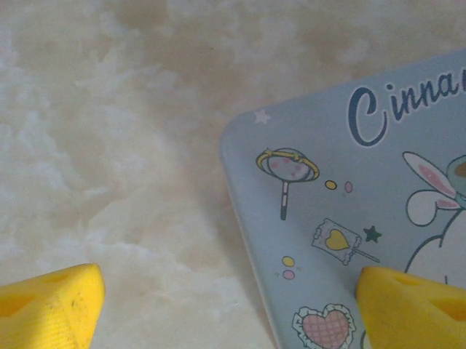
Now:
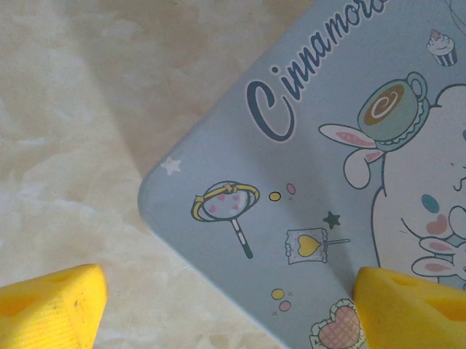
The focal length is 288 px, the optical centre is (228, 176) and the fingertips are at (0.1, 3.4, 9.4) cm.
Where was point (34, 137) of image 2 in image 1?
[96, 187]
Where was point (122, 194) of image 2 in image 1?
[175, 235]
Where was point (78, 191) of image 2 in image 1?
[135, 234]
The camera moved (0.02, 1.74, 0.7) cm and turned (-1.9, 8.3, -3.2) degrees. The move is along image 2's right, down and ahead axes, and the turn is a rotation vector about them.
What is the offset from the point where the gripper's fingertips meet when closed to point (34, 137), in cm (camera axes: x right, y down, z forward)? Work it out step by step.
Match in image 1: (96, 187)
Lens distortion: small
With the camera's turn undone = (96, 187) rotated by (1.9, -8.3, 3.2) degrees = (41, 169)
Disparity in y = 169 - 137 = 32 px
Pixels from centre = 169 - 176 = -7 px
Depth = (focal length * move down - pixels from centre * move ahead) / disparity = (288 * 1.74 - (-7) * 0.7) / 32 = (501.12 - (-4.9)) / 32 = 506.02 / 32 = 15.8 cm
Right of the camera: about -10.8 cm
Down from the camera: about -2.2 cm
Offset = (right, down, depth) - fingertips = (-10.8, -2.2, 15.8) - (0.1, 3.4, 9.4) = (-10.9, -5.6, 6.4) cm
Is that point where the fingertips would close? no
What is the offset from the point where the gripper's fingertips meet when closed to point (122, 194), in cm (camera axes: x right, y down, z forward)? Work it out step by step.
Match in image 1: (175, 235)
Lens distortion: small
With the camera's turn undone = (175, 235) rotated by (1.9, -8.3, 3.2) degrees = (128, 223)
Disparity in y = 223 - 194 = 29 px
Pixels from centre = 223 - 176 = 47 px
Depth = (focal length * move down - pixels from centre * move ahead) / disparity = (288 * 1.74 - 47 * 0.7) / 29 = (501.12 - 32.9) / 29 = 468.22 / 29 = 16.1 cm
Right of the camera = (x - centre x) * depth / focal length = (122 - 228) * 16.1 / 288 = -5.9 cm
Down from the camera = (y - centre y) * depth / focal length = (194 - 176) * 16.1 / 288 = 1.0 cm
Offset = (right, down, depth) - fingertips = (-5.9, 1.0, 16.1) - (0.1, 3.4, 9.4) = (-6.0, -2.4, 6.7) cm
Is that point where the fingertips would close? no
